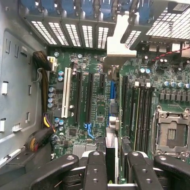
the spot at (27, 112) ↔ the motherboard @ (96, 107) distance:
11 centimetres
the motherboard @ (96, 107) camera range:
28 centimetres
closer to camera (the spot at (112, 23) vs the spot at (124, 132)):
the spot at (112, 23)
the spot at (27, 112) depth from viewpoint:
22 centimetres
